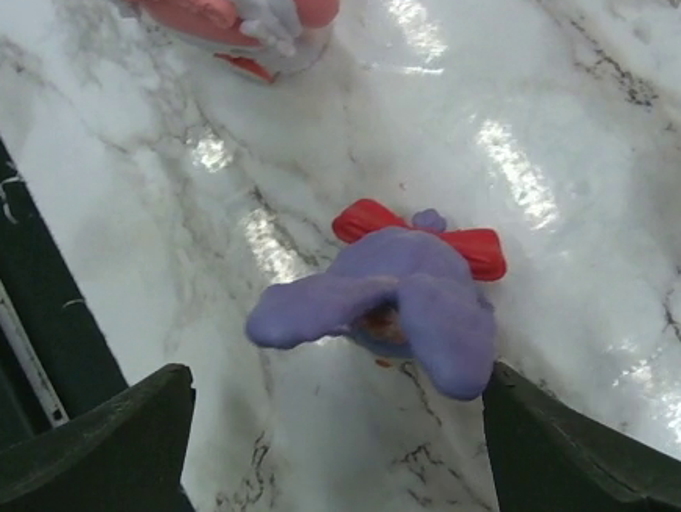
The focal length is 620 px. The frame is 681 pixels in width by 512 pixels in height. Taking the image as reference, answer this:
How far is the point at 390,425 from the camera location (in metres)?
0.17

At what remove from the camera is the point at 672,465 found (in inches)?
3.25

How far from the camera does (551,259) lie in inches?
6.54

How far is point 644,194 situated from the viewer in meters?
0.16

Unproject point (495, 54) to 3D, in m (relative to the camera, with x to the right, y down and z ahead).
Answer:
(0.043, -0.056, 0.173)

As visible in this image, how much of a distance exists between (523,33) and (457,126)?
3.1cm

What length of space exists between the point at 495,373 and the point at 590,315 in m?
0.04

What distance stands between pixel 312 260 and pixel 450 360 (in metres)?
0.10

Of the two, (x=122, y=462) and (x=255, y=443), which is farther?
(x=255, y=443)

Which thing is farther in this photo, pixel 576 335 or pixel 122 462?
pixel 576 335

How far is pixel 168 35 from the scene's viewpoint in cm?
19.7

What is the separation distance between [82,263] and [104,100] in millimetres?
52

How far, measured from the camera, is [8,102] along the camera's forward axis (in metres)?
0.21

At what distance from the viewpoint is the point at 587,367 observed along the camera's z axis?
0.531ft

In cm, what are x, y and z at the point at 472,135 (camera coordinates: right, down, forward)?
(3.7, -3.4, 17.3)

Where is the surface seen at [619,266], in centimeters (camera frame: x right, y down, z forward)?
(7.5, 0.3, 16.2)

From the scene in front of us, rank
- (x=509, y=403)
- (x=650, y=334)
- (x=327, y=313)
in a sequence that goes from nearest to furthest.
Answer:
(x=327, y=313)
(x=509, y=403)
(x=650, y=334)

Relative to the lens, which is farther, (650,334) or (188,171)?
(188,171)

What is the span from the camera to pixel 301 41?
0.538 ft

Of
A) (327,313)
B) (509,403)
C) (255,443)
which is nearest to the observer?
(327,313)

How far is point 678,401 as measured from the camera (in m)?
0.16

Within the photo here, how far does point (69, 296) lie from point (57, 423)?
42 mm

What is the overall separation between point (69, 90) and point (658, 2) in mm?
177
